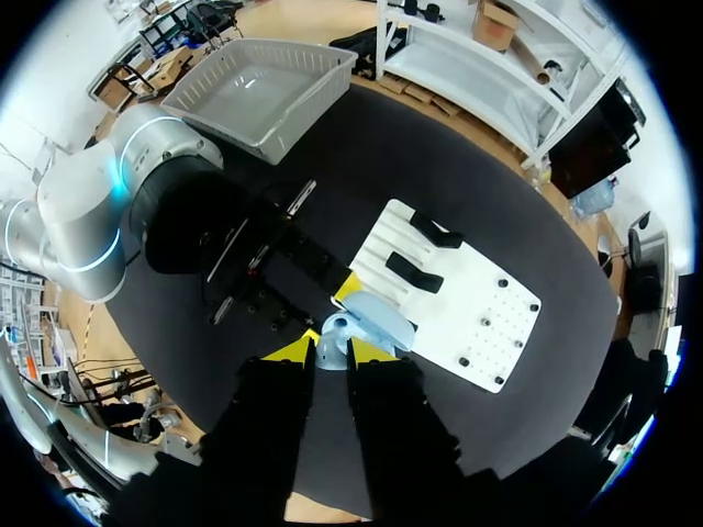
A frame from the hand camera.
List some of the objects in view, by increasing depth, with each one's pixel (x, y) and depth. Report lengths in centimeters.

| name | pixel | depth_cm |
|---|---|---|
| black strap | [432, 283] | 24.5 |
| white plastic board | [479, 325] | 26.2 |
| black strap | [420, 222] | 26.7 |
| gray plastic basket | [260, 97] | 36.3 |
| white metal shelf | [461, 82] | 102.5 |

